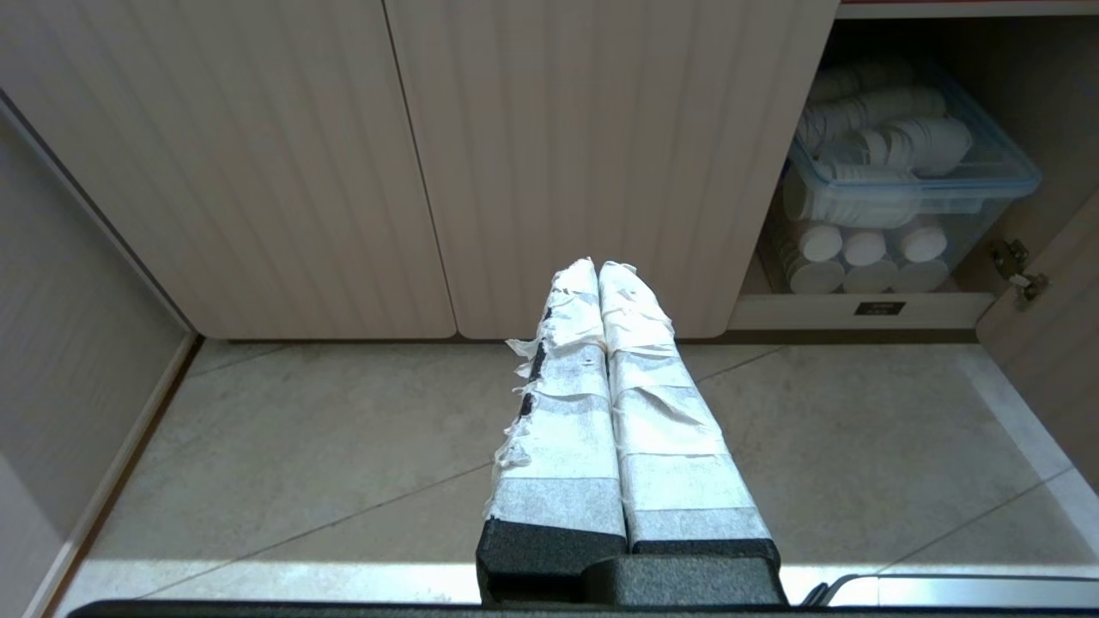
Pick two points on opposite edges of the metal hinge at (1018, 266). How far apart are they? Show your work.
Actual span: about 9.5 cm
Edge pixels: (1005, 241), (1035, 299)
Span in pixels = sqrt((1035 - 1005)^2 + (299 - 241)^2) = 65 px
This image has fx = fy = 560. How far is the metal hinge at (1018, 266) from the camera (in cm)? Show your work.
Distance = focal length * actual span / span in pixels = 560 * 9.5 / 65 = 81.8 cm
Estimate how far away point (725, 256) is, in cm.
76.0
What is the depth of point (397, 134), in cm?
61.8
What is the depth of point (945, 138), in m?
0.838
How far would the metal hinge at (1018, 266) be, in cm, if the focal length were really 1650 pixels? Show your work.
Distance = focal length * actual span / span in pixels = 1650 * 9.5 / 65 = 241.2 cm
